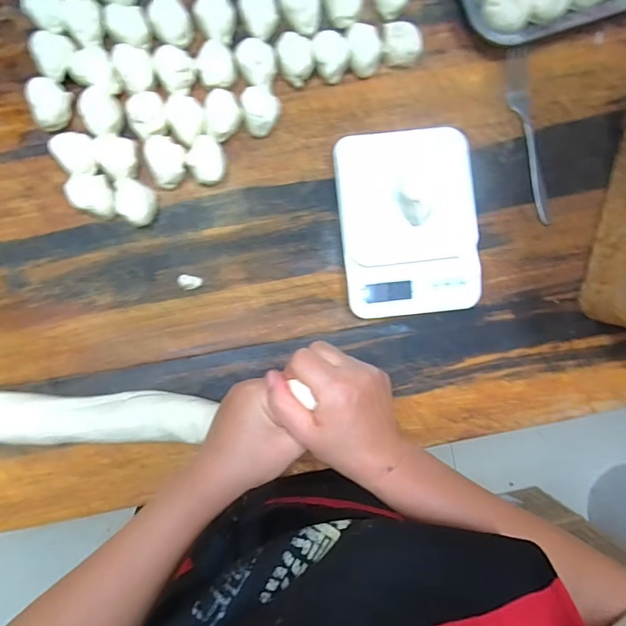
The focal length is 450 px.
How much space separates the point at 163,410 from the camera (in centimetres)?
46.7

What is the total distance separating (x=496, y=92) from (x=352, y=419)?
0.44 meters

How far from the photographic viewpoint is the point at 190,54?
496mm

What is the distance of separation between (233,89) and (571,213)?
0.42 metres

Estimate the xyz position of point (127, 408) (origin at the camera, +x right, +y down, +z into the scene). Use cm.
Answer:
(-19.6, 10.1, 47.5)

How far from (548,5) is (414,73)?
0.518 feet

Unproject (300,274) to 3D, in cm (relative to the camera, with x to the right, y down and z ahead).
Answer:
(-1.4, -4.5, 52.1)

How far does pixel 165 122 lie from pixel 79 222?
148 mm

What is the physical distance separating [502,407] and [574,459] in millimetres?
1129

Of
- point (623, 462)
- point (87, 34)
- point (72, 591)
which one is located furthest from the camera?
point (623, 462)

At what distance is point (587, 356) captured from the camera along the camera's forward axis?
53.9cm

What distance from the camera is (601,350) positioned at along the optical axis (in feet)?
1.77

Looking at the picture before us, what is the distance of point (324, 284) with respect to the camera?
1.707 feet

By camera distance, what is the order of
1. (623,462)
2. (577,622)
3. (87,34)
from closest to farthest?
(577,622) < (87,34) < (623,462)

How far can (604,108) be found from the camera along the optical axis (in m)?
0.54

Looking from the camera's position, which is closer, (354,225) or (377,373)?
(377,373)

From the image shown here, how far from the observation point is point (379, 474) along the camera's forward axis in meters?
0.33

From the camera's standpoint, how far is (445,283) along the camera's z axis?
0.50 meters

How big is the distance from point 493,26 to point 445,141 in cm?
14.9

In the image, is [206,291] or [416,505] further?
[206,291]

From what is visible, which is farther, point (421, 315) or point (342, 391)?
point (421, 315)

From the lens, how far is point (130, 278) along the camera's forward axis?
1.672 ft

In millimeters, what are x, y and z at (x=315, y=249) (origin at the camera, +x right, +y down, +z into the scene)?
(3, -74, 525)
